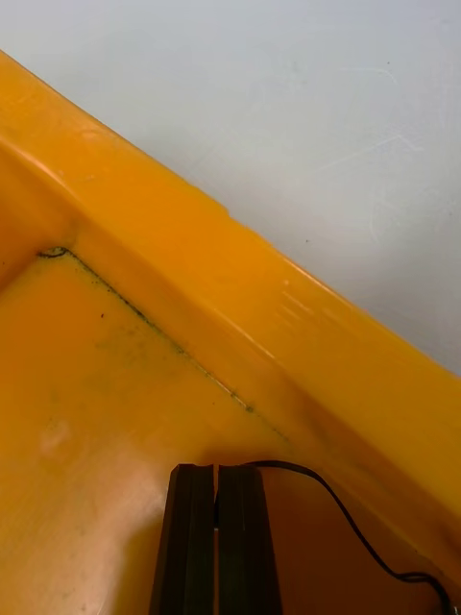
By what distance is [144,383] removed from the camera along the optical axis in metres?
0.12

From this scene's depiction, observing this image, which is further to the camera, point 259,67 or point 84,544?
point 259,67

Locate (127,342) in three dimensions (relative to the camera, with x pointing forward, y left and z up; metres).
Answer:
(0.128, 0.032, -0.015)

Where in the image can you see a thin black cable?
[345, 511]

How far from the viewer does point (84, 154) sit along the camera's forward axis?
0.236ft

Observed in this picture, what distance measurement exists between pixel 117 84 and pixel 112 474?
16.6cm

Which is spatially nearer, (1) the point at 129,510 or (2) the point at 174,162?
(1) the point at 129,510

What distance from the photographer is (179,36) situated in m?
0.18

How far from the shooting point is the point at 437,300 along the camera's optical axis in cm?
12.7

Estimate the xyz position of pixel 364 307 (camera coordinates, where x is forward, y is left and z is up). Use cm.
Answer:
(12.8, -4.9, -0.3)

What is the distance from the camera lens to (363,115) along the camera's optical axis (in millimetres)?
155

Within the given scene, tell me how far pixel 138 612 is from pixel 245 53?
215 mm

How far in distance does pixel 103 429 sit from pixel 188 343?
41 mm

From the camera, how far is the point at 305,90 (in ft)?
0.53

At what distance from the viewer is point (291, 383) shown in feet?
0.18

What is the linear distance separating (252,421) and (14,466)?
7.7cm

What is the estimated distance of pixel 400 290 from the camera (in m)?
0.13

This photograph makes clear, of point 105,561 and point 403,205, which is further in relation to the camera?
point 403,205
